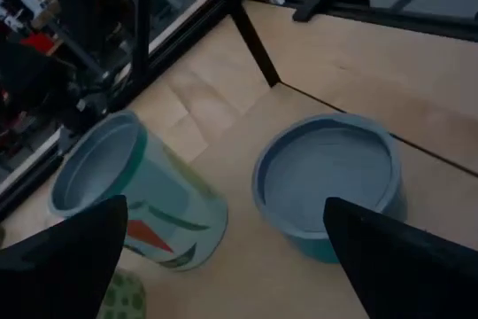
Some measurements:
Input: What lateral correction lines the TCP up with the short teal can at (328, 184) (centimetres)? Leave out the unit. Use signs: + is right.
Output: 4.8
Input: Determine the axial distance between the fingertips and the short teal can at (328, 184). Report lengths in centimetres. Leave out the unit.
Output: 2.9
